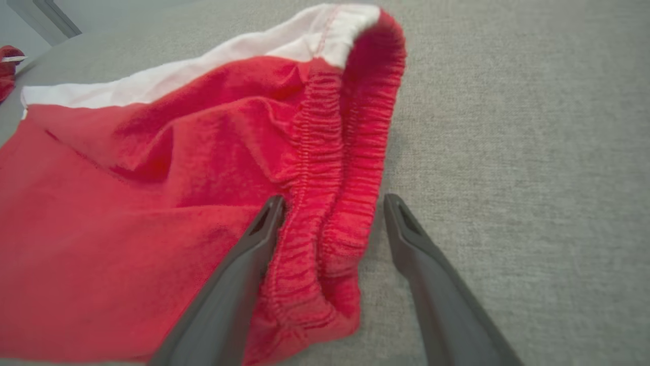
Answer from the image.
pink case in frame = N
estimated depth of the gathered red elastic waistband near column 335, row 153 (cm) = 10
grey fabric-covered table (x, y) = column 508, row 126
